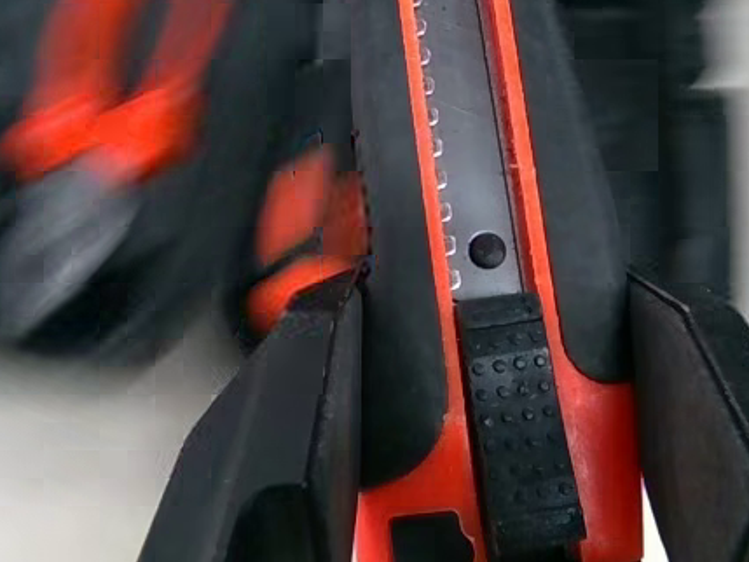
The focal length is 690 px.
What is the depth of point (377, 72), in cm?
10.2
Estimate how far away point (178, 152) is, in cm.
19.5
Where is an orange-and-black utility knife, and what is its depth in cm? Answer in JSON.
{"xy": [498, 512], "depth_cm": 8.1}
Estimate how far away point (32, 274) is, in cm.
18.0
